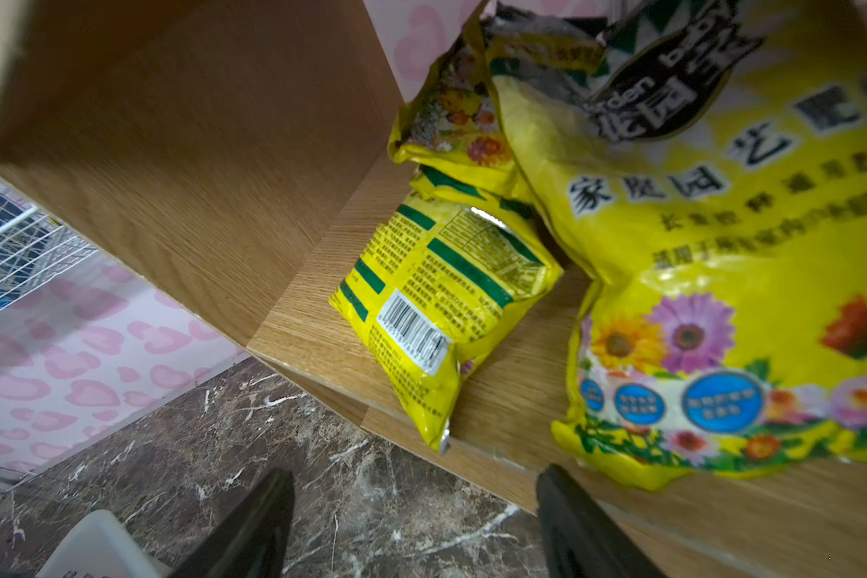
the white basket near (x=99, y=558) lateral side vs the fingertips: left
wrist cam up-down from the gripper axis to the white basket near (x=99, y=558): 24.3 centimeters down
tool tip to the white basket near (x=99, y=558) along axis: 10.5 centimeters
